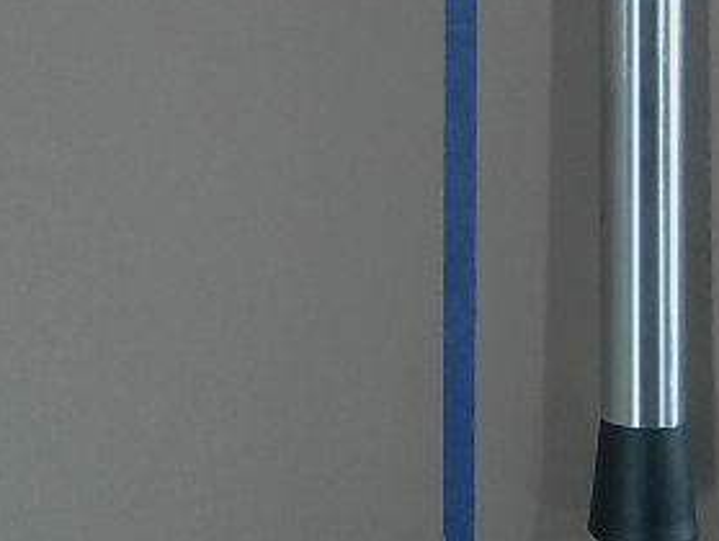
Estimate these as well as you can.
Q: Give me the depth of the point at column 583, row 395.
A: 381 mm
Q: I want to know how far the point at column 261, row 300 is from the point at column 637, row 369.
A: 115 mm
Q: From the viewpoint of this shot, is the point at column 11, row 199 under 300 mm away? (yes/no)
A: no
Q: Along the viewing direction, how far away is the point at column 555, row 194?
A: 371 mm
